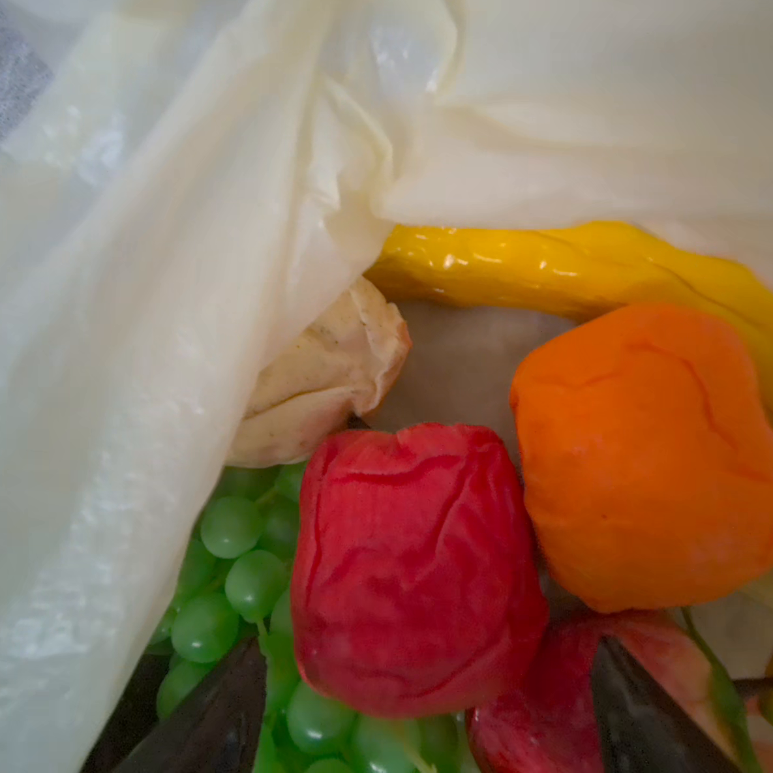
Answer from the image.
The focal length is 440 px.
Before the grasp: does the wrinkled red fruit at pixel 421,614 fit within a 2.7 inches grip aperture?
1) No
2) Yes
2
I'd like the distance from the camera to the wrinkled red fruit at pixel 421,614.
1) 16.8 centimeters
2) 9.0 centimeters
2
